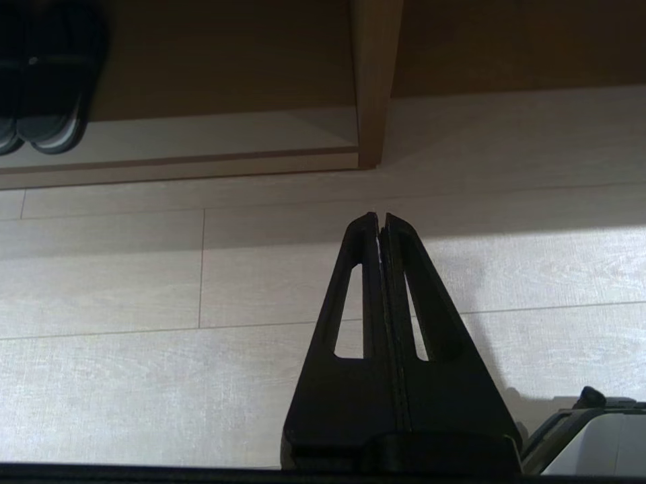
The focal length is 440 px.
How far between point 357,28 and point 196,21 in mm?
346

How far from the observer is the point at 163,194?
0.739 metres

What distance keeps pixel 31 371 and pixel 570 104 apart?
0.970 meters

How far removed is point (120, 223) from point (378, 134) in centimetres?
44.0

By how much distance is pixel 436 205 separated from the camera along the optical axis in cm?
70.6

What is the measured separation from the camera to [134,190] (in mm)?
745

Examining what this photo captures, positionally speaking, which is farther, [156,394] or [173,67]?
[173,67]

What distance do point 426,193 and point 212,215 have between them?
35.2 centimetres

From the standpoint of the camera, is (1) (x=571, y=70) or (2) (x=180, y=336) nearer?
(2) (x=180, y=336)

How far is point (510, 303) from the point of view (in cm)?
65.1

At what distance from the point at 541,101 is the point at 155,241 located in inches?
27.40

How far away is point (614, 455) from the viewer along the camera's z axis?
0.367 meters

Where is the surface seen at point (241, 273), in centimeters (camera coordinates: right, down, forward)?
(-12.5, 4.8, 69.1)

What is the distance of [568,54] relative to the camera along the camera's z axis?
2.541ft

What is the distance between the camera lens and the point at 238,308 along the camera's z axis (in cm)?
67.4

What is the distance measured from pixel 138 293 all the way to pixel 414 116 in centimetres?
53.8

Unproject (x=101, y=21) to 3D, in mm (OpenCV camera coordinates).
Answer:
(-369, -369, 746)

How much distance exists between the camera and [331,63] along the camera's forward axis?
2.325 feet

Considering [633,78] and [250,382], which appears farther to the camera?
[633,78]

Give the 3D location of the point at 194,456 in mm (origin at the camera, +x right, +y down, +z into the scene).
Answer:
(-178, 297, 610)

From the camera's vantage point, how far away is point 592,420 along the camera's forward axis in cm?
37.4
